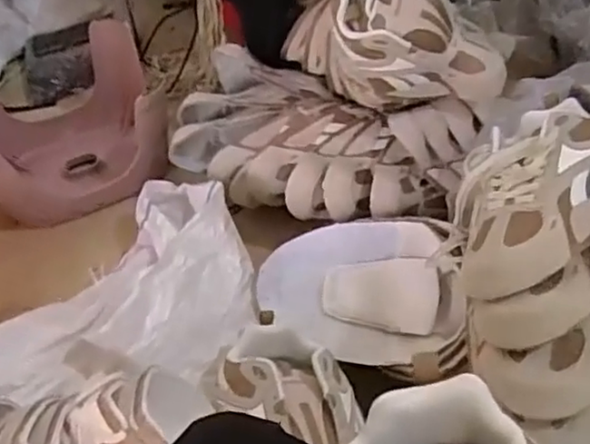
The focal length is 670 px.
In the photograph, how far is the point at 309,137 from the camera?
95.2 centimetres

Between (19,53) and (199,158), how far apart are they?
1.855ft

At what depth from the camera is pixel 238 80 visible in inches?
39.93

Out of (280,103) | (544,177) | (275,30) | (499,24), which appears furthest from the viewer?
(499,24)

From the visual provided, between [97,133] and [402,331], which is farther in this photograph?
[97,133]

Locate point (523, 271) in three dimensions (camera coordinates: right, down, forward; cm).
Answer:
(20.0, 4.3, 57.6)

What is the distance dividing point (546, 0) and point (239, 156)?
723 mm

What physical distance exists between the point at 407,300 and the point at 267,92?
38.5 centimetres

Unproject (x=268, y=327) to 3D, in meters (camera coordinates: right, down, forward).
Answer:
(-0.029, 0.116, 0.741)

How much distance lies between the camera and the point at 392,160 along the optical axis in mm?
878

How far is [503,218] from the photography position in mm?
601

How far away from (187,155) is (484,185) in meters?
0.48

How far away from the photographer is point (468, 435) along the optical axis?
37.9 centimetres

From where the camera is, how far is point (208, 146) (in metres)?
1.00

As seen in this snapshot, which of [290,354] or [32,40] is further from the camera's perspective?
[32,40]

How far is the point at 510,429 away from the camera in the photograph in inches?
14.70

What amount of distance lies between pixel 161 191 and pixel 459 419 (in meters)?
0.66

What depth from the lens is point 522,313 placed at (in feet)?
1.88

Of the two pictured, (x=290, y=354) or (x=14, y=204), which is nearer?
(x=290, y=354)

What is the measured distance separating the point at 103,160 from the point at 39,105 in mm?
155

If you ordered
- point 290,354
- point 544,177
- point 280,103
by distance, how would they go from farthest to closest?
point 280,103 > point 290,354 > point 544,177

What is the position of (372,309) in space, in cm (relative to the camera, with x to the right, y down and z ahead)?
(9.3, 10.5, 80.2)

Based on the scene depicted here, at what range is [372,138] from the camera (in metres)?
0.91
